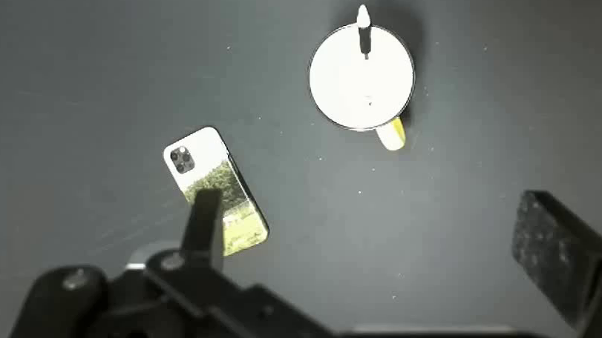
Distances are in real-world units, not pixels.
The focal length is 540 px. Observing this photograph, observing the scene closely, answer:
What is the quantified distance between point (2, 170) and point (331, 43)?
496 mm

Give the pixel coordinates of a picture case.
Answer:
(220, 180)

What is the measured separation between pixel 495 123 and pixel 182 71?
0.341 meters

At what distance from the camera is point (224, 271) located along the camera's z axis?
0.676 metres

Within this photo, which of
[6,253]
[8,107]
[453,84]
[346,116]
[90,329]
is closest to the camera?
[90,329]

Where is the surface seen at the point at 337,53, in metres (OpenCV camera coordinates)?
(0.032, -0.103, 0.484)

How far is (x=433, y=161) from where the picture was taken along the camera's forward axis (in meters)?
0.580

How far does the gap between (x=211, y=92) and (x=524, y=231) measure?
0.493m

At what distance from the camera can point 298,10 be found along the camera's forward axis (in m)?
0.566

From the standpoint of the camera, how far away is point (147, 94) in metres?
0.631

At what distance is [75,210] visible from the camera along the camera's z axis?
70.0cm

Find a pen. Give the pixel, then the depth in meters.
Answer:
[364, 30], 0.461 meters

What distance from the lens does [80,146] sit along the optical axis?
0.672 metres

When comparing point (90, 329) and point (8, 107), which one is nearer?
point (90, 329)

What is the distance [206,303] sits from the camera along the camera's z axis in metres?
0.097

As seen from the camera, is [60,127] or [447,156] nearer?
[447,156]

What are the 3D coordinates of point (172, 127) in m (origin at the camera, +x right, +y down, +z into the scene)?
(-0.152, -0.049, 0.636)

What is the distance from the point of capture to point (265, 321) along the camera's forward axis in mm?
89

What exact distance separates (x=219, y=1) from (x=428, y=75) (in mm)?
236
